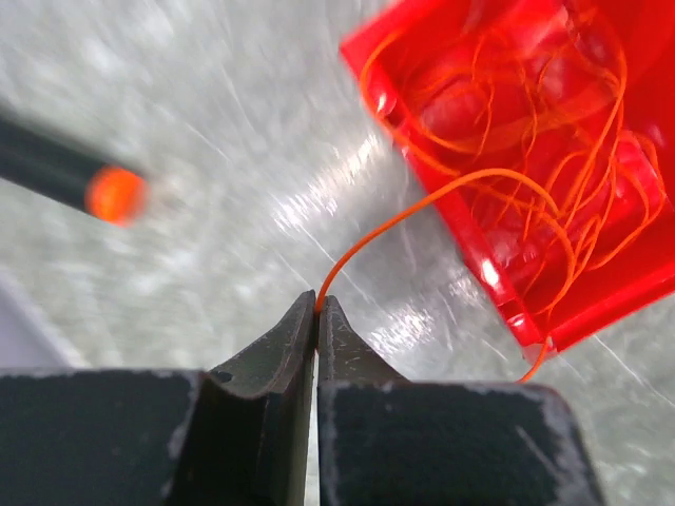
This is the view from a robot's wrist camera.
So how far away from us is the spot at pixel (53, 263) in this picture?
[A] 50.7 cm
[B] 92.6 cm
[C] 27.7 cm
[D] 15.2 cm
C
Along the viewing direction, how far away is the spot at pixel (625, 258)?
[A] 35.2 cm
[B] 7.4 cm
[C] 20.9 cm
[D] 12.4 cm
C
I need to know: is the spot at pixel (271, 337) nearer the camera than the spot at pixel (546, 186) is?
[A] No
[B] Yes
B
